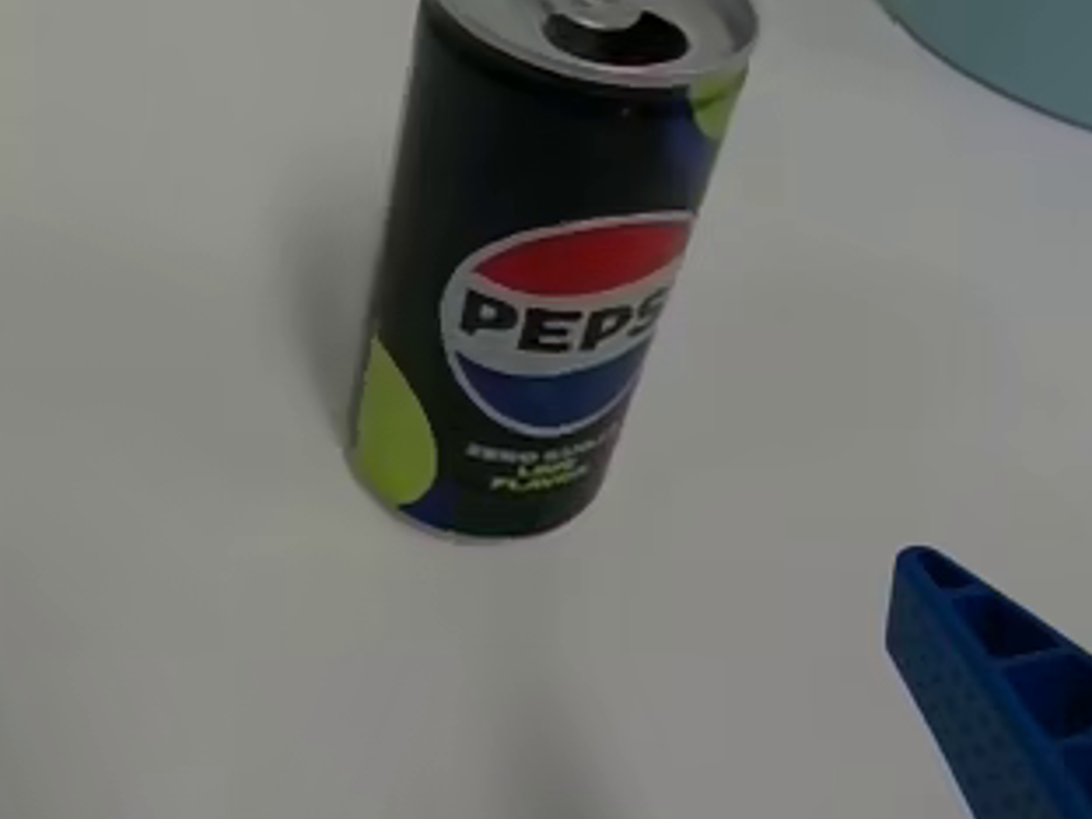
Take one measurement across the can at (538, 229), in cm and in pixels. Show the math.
Physical span ≈ 4.8 cm
Edge pixels: (394, 196), (680, 262)
Span in pixels = √((680 - 394)² + (262 - 196)²) = 294 px
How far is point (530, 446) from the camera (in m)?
0.240
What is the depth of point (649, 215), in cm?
21.2
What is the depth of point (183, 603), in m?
0.234
